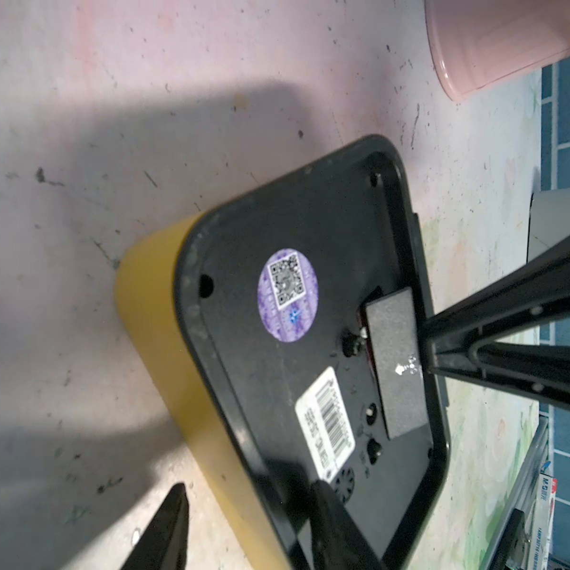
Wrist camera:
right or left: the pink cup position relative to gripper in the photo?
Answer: right
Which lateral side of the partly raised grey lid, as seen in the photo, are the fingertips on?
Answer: left
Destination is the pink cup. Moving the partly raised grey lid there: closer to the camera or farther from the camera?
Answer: farther
